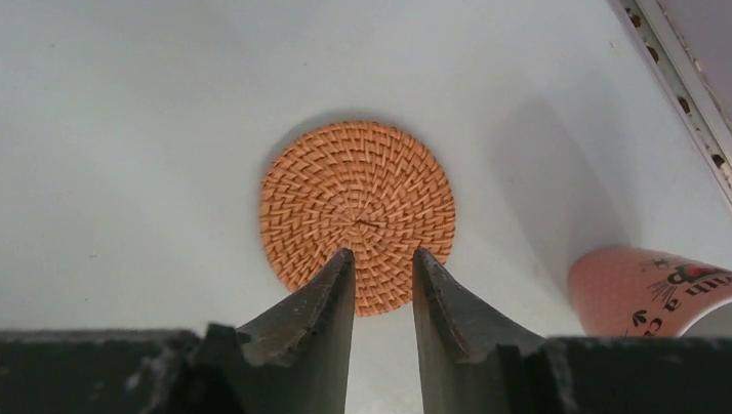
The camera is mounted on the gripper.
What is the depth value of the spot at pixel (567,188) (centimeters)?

approximately 22.8 centimeters

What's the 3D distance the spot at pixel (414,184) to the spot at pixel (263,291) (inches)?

approximately 3.8 inches

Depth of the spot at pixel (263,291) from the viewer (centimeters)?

approximately 23.3 centimeters

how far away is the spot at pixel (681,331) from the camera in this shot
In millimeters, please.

approximately 149 millimeters

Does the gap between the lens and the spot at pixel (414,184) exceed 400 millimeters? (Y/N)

N

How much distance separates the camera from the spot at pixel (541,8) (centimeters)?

approximately 21.0 centimeters

